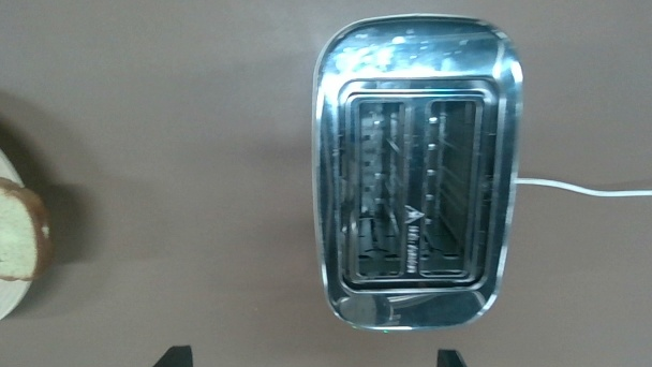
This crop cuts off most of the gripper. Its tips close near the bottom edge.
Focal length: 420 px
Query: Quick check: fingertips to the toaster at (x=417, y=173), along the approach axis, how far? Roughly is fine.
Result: 16 cm
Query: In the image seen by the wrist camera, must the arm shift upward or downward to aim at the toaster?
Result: up
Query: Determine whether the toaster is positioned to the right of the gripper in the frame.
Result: yes
